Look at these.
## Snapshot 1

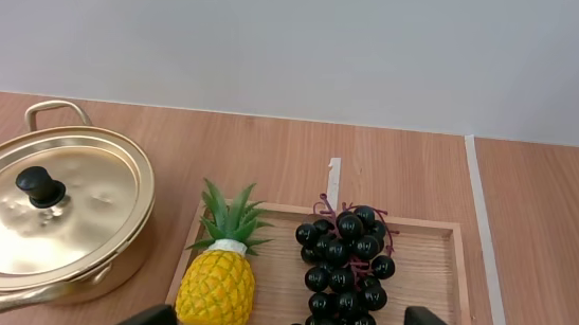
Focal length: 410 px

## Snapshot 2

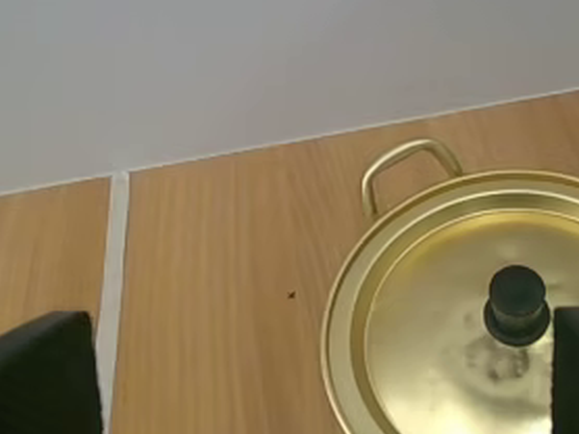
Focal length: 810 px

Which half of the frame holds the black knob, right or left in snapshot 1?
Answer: left
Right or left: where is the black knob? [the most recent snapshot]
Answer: right
